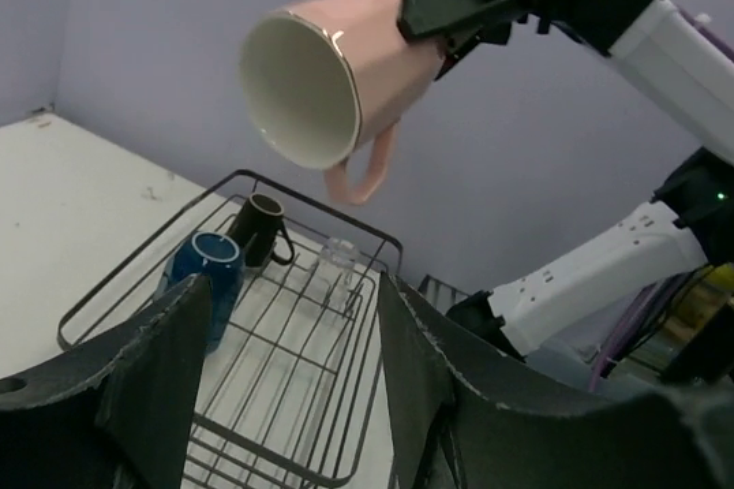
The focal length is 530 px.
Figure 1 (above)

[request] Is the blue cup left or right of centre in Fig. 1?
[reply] left
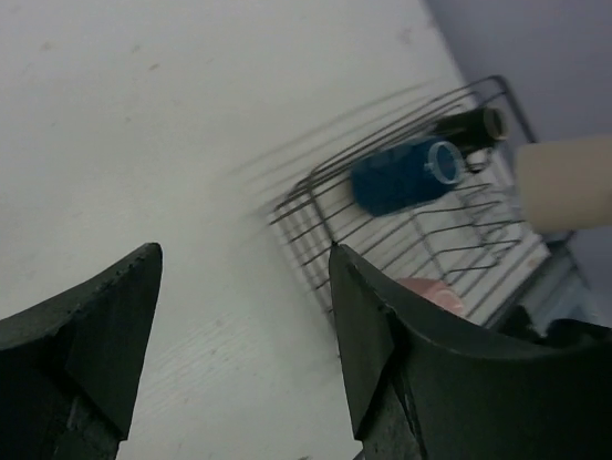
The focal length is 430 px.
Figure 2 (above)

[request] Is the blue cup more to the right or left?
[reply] right
